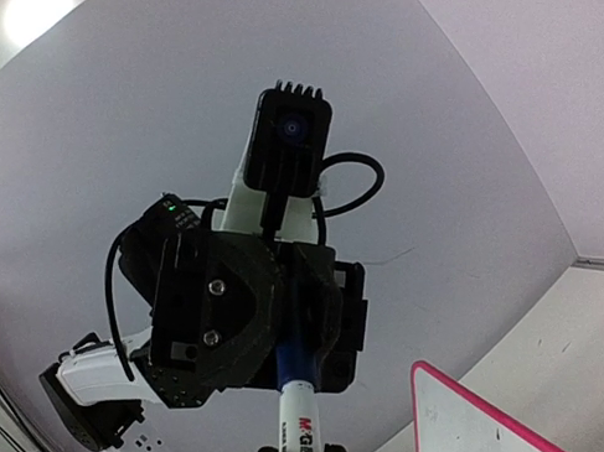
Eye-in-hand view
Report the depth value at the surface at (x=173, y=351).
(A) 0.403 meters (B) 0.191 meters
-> (B)
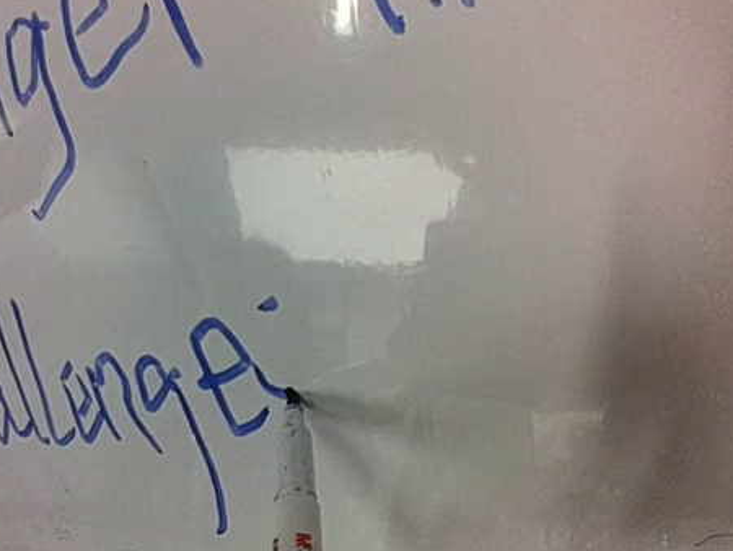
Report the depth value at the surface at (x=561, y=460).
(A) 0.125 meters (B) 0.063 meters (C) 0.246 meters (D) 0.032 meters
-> (A)
